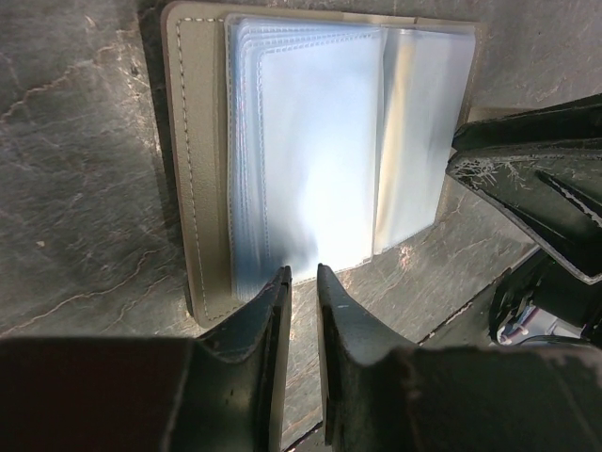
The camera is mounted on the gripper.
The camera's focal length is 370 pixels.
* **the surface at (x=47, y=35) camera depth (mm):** 79
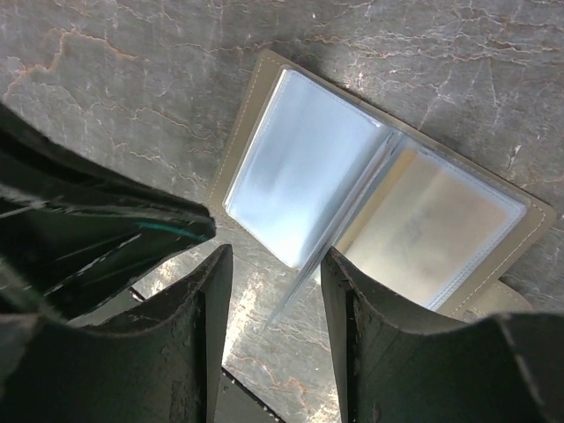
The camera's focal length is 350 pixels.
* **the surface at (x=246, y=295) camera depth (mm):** 246
